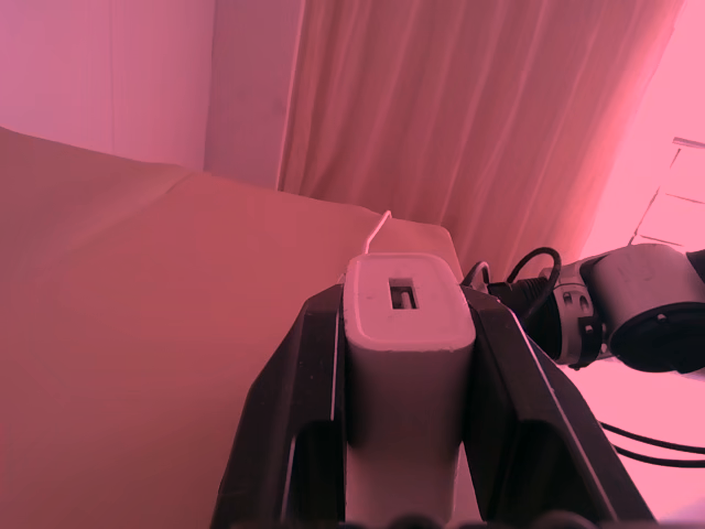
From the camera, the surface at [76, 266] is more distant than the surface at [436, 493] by 32.5 centimetres.
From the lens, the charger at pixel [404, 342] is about 6.9 centimetres away.
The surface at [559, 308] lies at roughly 28.4 centimetres from the camera.
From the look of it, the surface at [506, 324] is 7.4 centimetres from the camera.
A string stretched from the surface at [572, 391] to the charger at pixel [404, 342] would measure 2.5 centimetres.
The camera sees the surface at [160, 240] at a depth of 48.7 centimetres.
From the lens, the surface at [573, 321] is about 28.0 centimetres away.
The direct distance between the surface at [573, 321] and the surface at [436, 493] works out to 23.5 centimetres.
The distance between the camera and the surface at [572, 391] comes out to 6.2 centimetres.
